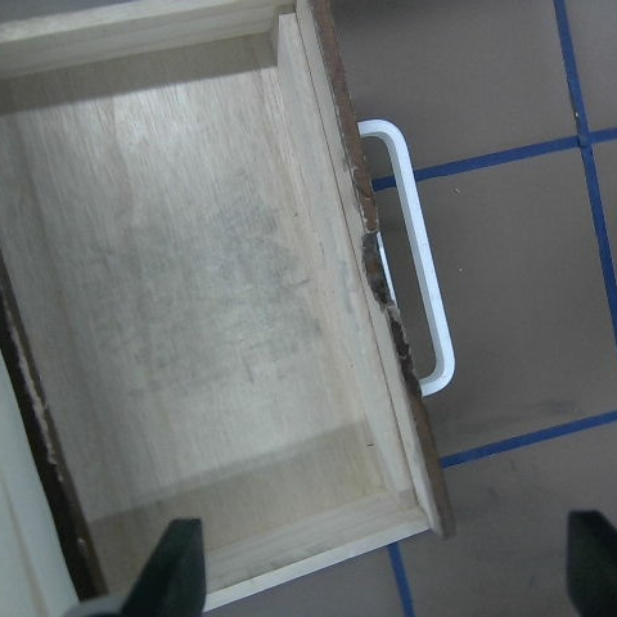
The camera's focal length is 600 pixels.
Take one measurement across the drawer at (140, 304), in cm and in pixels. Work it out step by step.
Actual span ≈ 18.2 cm
Opposite edges: (9, 337), (375, 247)
Apparent span = sqrt((375 - 9)^2 + (337 - 247)^2) = 377 px
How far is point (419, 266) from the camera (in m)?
0.353
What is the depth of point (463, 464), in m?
0.510
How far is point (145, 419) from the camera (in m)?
0.357
